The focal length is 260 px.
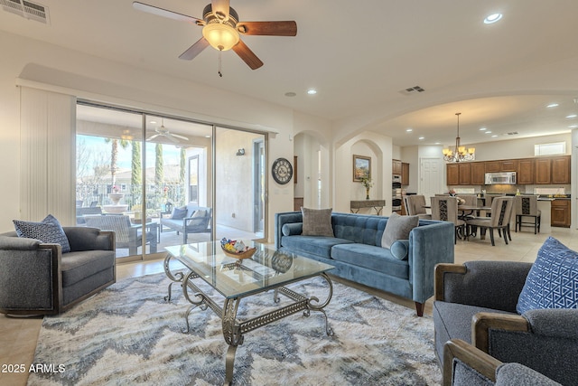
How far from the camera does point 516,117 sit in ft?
20.6

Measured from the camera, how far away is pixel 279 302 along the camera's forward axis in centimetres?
254

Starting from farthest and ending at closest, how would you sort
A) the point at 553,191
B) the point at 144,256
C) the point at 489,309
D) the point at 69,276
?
1. the point at 553,191
2. the point at 144,256
3. the point at 69,276
4. the point at 489,309

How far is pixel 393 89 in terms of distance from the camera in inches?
184

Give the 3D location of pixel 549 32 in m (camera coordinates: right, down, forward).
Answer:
(2.91, -1.80, 2.91)

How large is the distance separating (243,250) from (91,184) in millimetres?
2885

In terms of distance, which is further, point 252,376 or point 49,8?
point 49,8

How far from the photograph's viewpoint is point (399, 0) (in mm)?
2471

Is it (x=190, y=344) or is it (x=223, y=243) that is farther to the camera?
(x=223, y=243)

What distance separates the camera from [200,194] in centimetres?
507

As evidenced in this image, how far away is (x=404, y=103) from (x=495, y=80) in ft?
4.71

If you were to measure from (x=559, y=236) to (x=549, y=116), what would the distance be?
2888mm

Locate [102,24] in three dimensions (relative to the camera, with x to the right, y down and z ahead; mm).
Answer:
(-2046, -1843, 2855)

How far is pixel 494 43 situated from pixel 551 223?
7829 millimetres

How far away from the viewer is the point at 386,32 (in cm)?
298

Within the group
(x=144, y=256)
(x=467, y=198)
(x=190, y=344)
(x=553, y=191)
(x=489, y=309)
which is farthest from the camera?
(x=553, y=191)

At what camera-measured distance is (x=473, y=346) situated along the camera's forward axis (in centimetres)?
92

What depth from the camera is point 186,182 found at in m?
4.83

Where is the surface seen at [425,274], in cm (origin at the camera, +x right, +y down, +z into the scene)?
(124, 74, 236)

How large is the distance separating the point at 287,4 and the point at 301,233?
2869 millimetres

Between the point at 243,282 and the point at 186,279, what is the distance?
24.2 inches

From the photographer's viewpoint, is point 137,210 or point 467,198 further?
point 467,198

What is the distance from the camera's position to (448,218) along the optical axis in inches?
214
